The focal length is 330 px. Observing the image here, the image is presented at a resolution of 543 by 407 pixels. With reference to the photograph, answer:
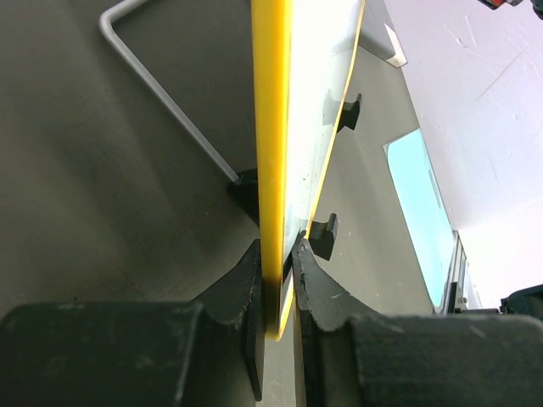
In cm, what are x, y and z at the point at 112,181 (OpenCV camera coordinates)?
(-6.6, -0.9, 13.3)

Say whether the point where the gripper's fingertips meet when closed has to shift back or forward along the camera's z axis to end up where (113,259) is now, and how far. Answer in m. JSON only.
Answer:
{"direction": "back", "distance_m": 0.023}

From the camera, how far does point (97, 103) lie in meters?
0.135

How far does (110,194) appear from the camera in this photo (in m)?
0.131

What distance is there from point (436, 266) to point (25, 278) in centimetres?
56.2

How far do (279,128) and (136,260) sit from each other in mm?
96

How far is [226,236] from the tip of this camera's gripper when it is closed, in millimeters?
39

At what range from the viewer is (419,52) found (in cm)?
69.0

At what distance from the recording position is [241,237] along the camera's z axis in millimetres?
187

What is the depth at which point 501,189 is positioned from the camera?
0.701 metres

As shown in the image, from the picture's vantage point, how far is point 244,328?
6.5 centimetres

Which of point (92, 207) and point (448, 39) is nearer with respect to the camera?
point (92, 207)

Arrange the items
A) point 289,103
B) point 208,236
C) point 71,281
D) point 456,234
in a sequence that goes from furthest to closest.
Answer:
point 456,234 → point 208,236 → point 71,281 → point 289,103

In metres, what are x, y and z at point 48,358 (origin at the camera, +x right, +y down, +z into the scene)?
(-0.022, 0.015, 0.032)

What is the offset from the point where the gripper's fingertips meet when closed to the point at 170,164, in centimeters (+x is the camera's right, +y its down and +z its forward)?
(-5.1, -3.8, 0.8)

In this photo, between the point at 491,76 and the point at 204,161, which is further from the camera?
the point at 491,76

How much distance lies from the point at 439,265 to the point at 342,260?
0.362 m

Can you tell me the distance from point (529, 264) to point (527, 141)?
276 mm

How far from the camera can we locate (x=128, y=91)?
0.484 ft

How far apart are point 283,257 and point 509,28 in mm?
743

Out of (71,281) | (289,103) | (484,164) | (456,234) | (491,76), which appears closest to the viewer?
(289,103)

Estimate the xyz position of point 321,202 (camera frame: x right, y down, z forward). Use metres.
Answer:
(0.038, -0.002, 0.273)

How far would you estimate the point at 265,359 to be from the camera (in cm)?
18.0

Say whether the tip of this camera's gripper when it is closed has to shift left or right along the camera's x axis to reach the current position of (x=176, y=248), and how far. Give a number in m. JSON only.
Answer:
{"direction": "left", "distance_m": 0.046}

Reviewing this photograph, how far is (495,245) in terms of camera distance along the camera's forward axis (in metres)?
0.748

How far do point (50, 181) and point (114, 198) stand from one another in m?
0.023

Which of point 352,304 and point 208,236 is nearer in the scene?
point 352,304
